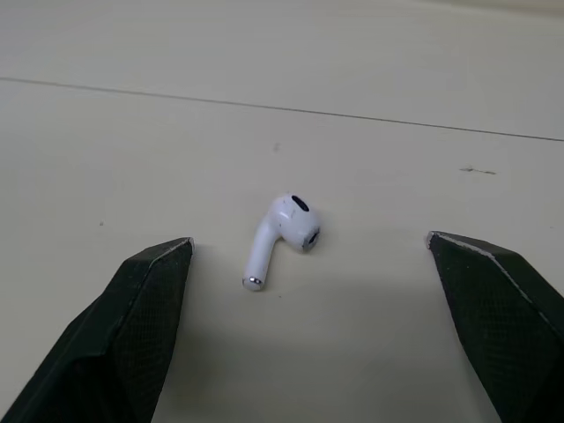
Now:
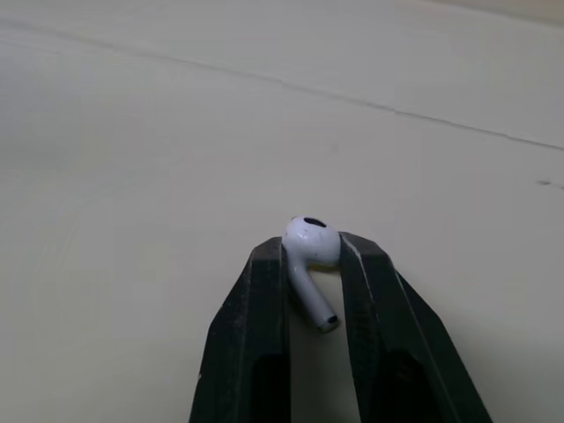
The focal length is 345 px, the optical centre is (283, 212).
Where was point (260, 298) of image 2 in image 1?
on the gripper
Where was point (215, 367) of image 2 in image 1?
on the gripper
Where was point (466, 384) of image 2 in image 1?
on the gripper
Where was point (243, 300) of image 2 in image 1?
on the gripper
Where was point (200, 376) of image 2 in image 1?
on the gripper
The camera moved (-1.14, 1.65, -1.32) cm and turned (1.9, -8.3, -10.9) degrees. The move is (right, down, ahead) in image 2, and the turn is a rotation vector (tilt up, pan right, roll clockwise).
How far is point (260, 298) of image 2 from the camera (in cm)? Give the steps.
Match in image 1: it moves with the camera, so can't triangulate
Depth by eye ≈ 6.8 cm
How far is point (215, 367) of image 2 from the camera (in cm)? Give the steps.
Match in image 1: it moves with the camera, so can't triangulate
Depth by eye ≈ 6.0 cm
